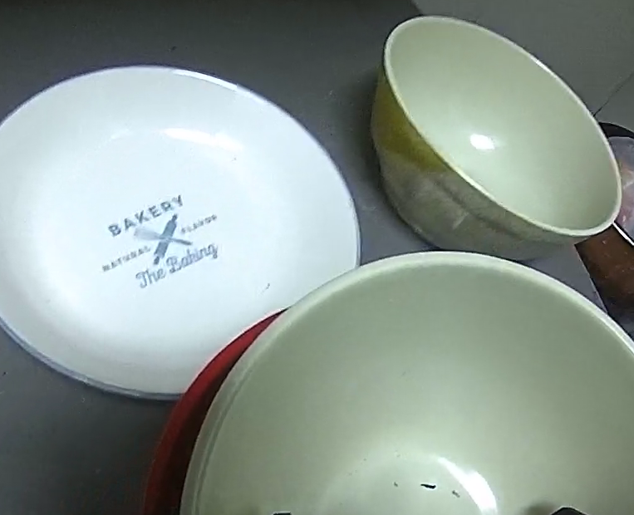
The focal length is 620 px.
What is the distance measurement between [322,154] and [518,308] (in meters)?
0.141

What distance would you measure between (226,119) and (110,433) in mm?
161

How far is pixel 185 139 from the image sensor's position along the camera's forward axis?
299 millimetres

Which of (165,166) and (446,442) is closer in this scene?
(446,442)

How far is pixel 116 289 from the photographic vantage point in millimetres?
253

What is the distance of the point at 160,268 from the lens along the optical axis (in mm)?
266

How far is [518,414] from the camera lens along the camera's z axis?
201 mm

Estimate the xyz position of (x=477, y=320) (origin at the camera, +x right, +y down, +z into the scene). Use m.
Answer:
(0.051, 0.018, 0.192)

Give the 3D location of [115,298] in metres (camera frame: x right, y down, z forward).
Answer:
(-0.084, 0.016, 0.251)

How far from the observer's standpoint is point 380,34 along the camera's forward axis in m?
0.440

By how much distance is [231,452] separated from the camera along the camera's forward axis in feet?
0.473

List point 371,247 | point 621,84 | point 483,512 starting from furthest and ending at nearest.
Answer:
point 621,84, point 371,247, point 483,512

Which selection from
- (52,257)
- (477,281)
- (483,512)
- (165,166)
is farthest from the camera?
(165,166)

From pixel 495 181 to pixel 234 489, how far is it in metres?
0.289

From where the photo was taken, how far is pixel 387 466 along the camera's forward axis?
204 millimetres

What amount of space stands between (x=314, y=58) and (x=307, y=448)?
28.5 centimetres

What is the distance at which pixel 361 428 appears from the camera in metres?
0.197

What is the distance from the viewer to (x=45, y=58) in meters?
0.319

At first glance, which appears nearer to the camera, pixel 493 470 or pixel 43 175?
pixel 493 470

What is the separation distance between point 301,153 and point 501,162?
14.7cm

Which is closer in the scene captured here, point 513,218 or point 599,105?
point 513,218

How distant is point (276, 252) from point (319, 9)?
23.3 centimetres

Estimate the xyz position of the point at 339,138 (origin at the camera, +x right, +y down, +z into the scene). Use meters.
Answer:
(0.014, -0.070, 0.360)
